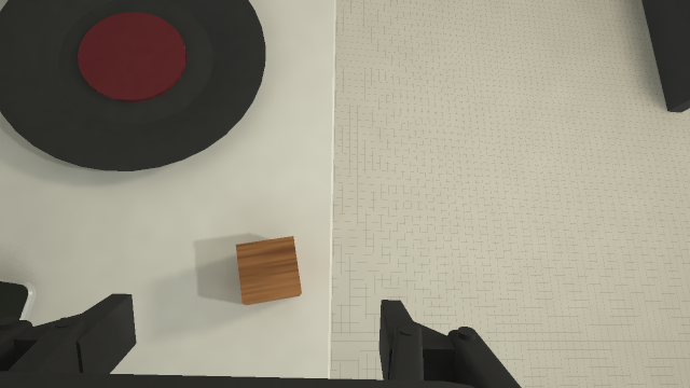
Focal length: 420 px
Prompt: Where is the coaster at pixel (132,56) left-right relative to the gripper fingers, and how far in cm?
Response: Left by 16.0 cm.

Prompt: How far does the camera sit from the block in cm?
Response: 30.3 cm.

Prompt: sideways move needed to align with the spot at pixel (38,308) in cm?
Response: Left by 19.9 cm.

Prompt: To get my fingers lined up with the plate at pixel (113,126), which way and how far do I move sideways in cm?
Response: Left by 16.6 cm.

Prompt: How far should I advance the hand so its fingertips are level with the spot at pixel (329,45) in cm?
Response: 31.2 cm.

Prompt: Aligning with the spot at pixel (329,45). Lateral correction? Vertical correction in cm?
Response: Right by 1.2 cm; up by 12.2 cm.

